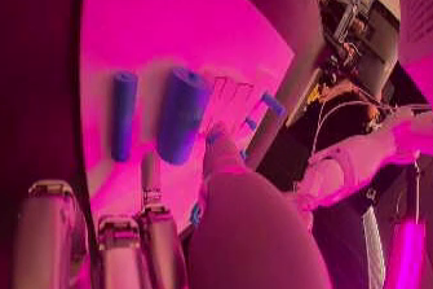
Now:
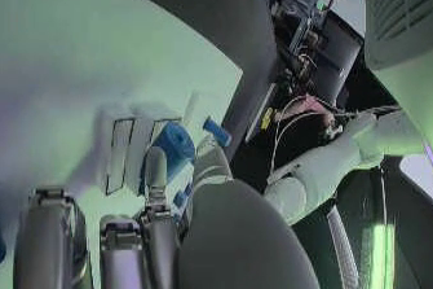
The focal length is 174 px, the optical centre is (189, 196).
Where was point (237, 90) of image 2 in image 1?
[288, 70]
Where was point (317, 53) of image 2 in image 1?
[362, 43]
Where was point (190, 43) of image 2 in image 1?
[260, 25]
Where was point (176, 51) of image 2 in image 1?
[251, 30]
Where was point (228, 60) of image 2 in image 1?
[281, 39]
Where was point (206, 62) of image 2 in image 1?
[268, 42]
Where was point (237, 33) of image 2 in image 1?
[292, 19]
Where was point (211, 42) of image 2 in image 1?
[273, 26]
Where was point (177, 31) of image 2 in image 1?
[254, 16]
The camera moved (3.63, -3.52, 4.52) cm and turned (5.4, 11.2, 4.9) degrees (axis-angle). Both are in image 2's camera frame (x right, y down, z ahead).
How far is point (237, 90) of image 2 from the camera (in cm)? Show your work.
Match in image 1: (288, 70)
Lens distortion: too large to triangulate
Estimated depth ≈ 31.8 cm
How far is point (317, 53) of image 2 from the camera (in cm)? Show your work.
Match in image 1: (362, 43)
Lens distortion: too large to triangulate
Estimated depth ≈ 86.7 cm
